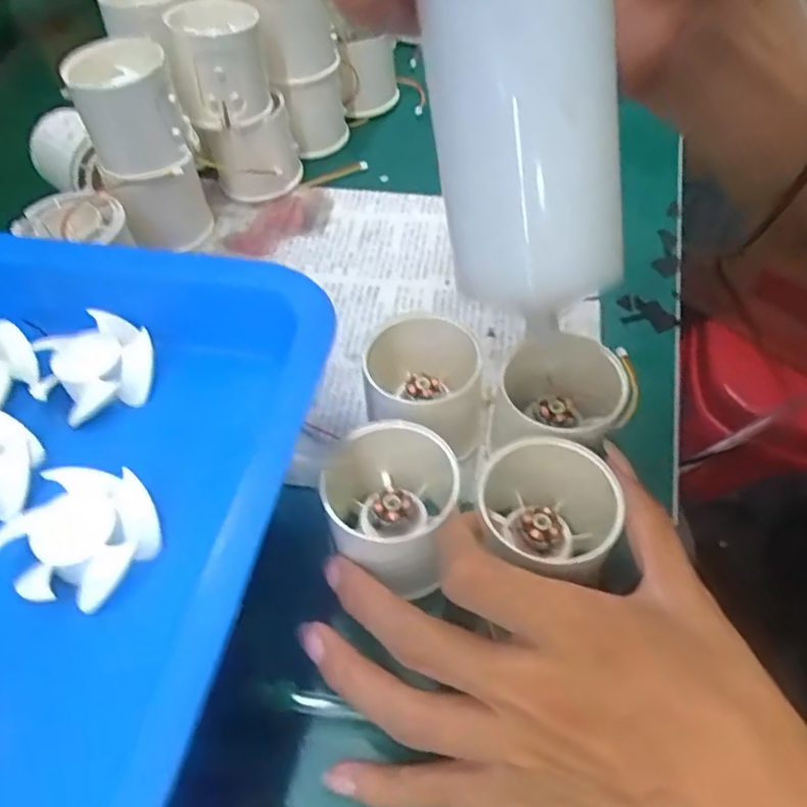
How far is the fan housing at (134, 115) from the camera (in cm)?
35.2
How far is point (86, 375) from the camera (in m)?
0.242
